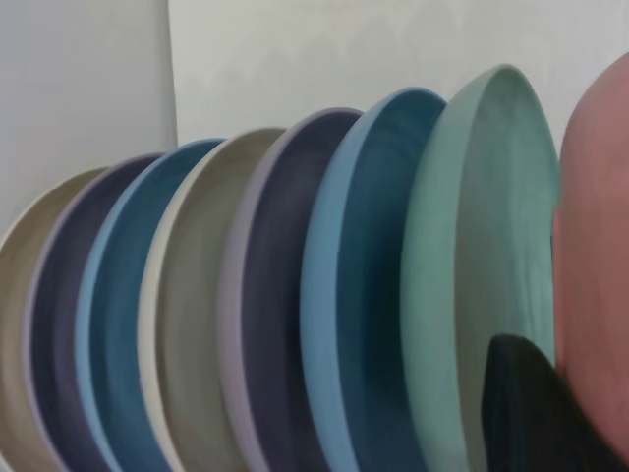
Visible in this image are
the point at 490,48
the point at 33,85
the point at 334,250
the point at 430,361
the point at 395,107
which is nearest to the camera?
the point at 430,361

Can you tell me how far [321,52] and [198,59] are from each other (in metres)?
0.110

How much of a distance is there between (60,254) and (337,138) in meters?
0.135

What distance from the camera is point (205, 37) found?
0.468 m

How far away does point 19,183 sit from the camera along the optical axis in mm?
403

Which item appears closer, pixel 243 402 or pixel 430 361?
pixel 430 361

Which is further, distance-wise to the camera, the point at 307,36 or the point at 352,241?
the point at 307,36

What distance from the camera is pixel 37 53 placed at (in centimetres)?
41.7

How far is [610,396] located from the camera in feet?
0.324

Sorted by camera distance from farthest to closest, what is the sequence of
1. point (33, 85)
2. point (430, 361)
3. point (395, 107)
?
point (33, 85) > point (395, 107) > point (430, 361)

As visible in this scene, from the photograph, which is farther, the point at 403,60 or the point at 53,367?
the point at 403,60

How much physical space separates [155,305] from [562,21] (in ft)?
0.901

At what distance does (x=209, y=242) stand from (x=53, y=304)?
78 millimetres

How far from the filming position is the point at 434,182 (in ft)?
0.629

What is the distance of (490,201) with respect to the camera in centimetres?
27.0

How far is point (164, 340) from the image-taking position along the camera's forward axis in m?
0.239

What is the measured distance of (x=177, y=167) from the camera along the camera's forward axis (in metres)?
0.280

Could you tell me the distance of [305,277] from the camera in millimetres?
206

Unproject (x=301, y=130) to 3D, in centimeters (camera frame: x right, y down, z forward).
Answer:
(-0.8, -4.7, 25.1)

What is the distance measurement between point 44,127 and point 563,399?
1.335ft

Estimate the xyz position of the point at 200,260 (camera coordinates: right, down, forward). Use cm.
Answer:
(-5.1, 0.7, 25.4)

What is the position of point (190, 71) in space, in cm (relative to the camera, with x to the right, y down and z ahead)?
(-10.3, -13.6, 47.7)

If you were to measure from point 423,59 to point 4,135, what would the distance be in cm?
27.5
